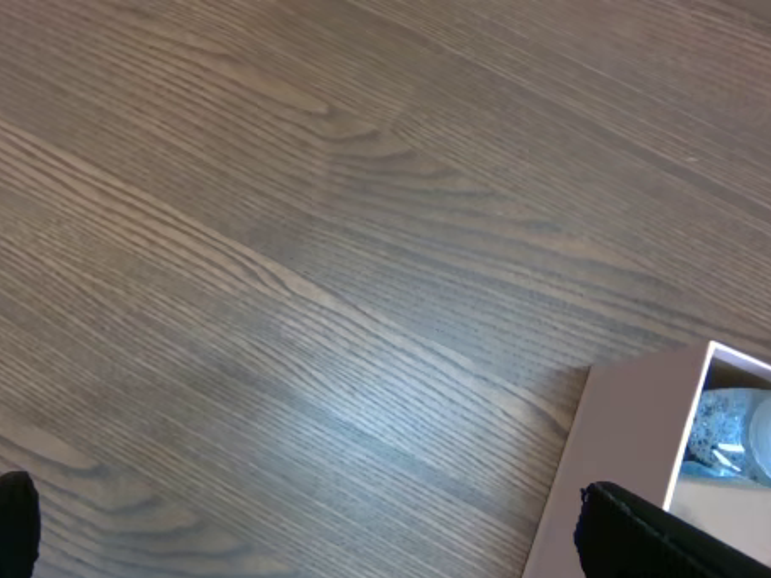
Measured sideways from the fingers, the position of the bottle at (770, 438) is 202 mm right.
Moving straight along its axis, the tool tip reaches the level of the bottle at (770, 438) after 121 mm.
